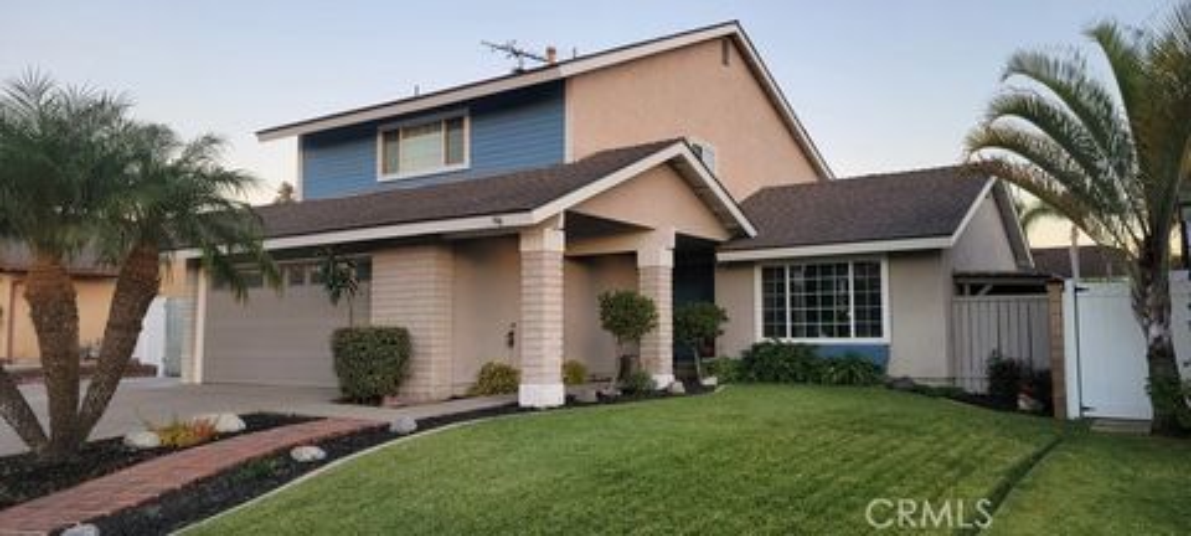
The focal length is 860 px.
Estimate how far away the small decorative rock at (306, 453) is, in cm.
864.1
